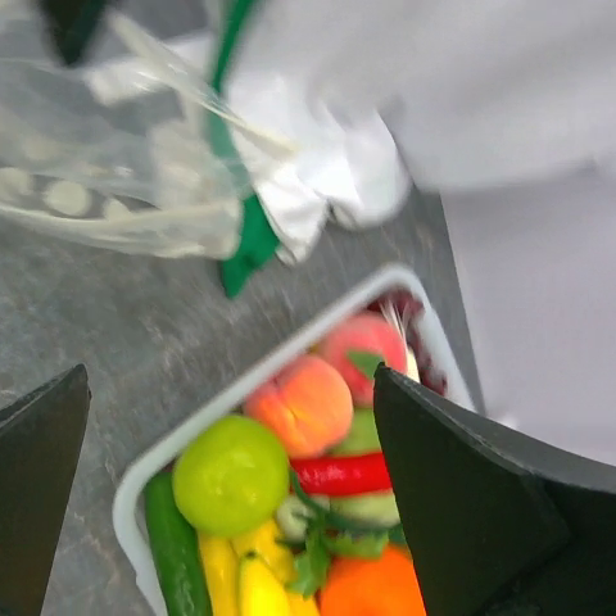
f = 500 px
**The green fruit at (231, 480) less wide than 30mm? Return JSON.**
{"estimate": false}

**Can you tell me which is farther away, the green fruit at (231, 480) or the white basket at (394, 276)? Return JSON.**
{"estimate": "white basket"}

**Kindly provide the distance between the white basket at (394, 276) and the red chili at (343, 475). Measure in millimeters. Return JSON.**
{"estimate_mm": 197}

